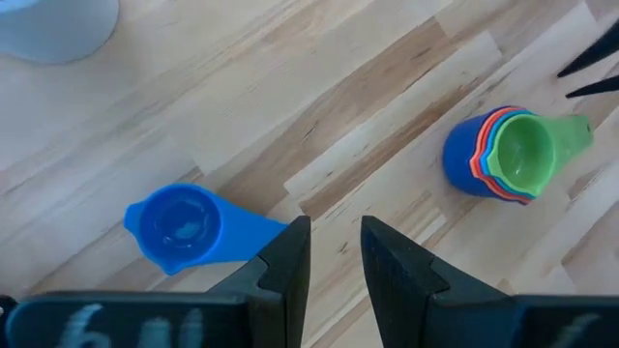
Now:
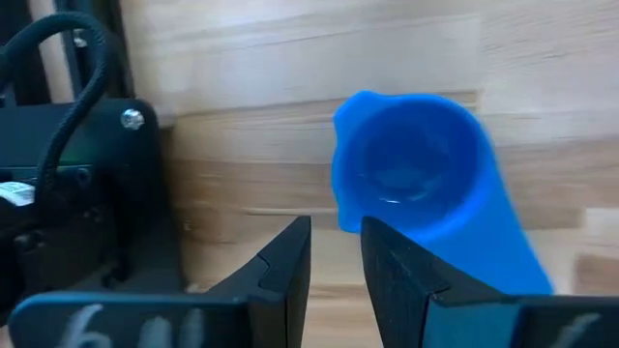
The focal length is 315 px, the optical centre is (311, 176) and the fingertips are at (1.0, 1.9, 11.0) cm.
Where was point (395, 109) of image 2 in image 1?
[152, 203]
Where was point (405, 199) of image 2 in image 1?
[195, 241]
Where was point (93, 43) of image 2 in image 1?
out of view
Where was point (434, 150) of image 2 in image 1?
[193, 208]
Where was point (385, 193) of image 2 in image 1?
[184, 244]
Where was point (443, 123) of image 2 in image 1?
[181, 195]
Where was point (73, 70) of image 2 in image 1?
out of view
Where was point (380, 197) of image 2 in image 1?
[182, 248]
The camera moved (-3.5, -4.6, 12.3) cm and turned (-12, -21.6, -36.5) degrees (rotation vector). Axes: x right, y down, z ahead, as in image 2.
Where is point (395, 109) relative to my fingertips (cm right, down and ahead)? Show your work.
Match in image 1: (152, 203)
Lens distortion: small
With the camera's turn undone = (152, 203) rotated by (12, 21.6, 36.5) degrees = (307, 83)
Disparity in x = 307 - 395 = -88 px
Pixels from centre = 307 - 311 = -4 px
Depth = (focal length · move right - pixels from centre · move ahead) / disparity = (315 · (-3.5) - (-4) · 12.3) / (-88) = (-1102.5 - (-49.2)) / (-88) = -1053.3 / (-88) = 12.0 cm
Right of the camera = (x - centre x) · depth / focal length = (395 - 311) · 12.0 / 315 = 3.2 cm
Down from the camera = (y - centre y) · depth / focal length = (109 - 176) · 12.0 / 315 = -2.6 cm
From the fingertips = (right, down, depth) - fingertips = (3.2, -2.6, 12.0) - (1.0, 1.9, 11.0) = (2.2, -4.5, 1.0) cm
Between the fingers? no
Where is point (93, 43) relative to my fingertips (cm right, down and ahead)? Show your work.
Match in image 1: out of view, so can't triangulate
Estimated depth ≈ 15.0 cm
Right of the camera ≈ -10.6 cm
Down from the camera ≈ -6.4 cm
From the fingertips = (right, down, depth) - fingertips = (-10.6, -6.4, 15.0) - (1.0, 1.9, 11.0) = (-11.6, -8.3, 4.0) cm
Between the fingers? no
